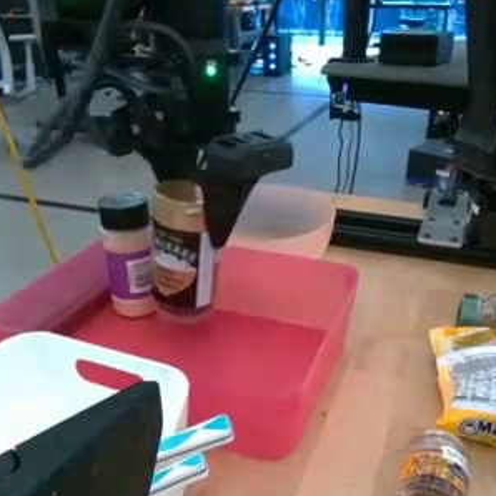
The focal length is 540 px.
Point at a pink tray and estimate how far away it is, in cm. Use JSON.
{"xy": [255, 355], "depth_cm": 47.2}
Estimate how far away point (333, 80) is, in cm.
101.2
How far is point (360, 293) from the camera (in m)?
0.562
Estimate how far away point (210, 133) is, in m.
0.395
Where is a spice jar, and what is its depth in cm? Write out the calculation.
Pixel: (433, 478)
Opposite edges: (400, 480), (468, 480)
Apparent span = 468 − 400 = 68 px
Actual span ≈ 3.9 cm
Distance from the camera = focal length × actual span ÷ apparent span = 540 × 3.9 ÷ 68 = 31.0 cm
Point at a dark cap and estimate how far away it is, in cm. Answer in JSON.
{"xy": [122, 207], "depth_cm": 47.0}
